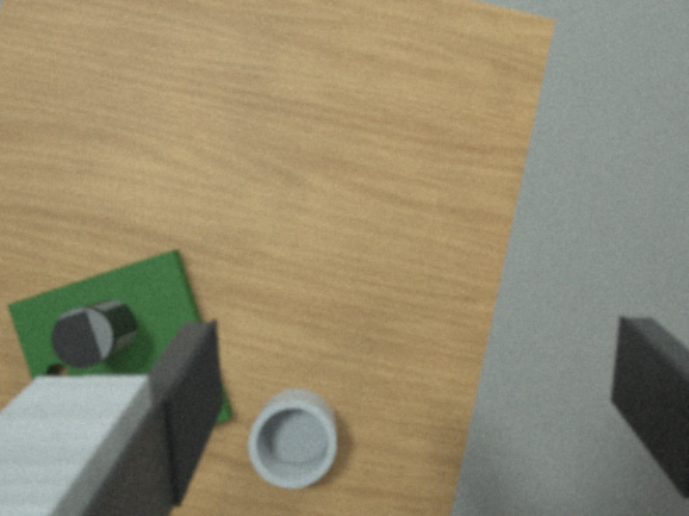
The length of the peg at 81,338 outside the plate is 3.2 cm.
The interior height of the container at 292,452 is 2.1 cm.
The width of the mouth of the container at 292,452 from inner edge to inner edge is 3.6 cm.
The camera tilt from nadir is 3 degrees.
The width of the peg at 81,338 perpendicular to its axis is 2.7 cm.
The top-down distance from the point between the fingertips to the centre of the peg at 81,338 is 13.5 cm.
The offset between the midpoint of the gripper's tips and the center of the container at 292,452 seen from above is 9.0 cm.
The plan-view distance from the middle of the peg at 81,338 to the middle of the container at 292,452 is 10.9 cm.
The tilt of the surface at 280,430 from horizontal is 0 degrees.
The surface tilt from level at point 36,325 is 0 degrees.
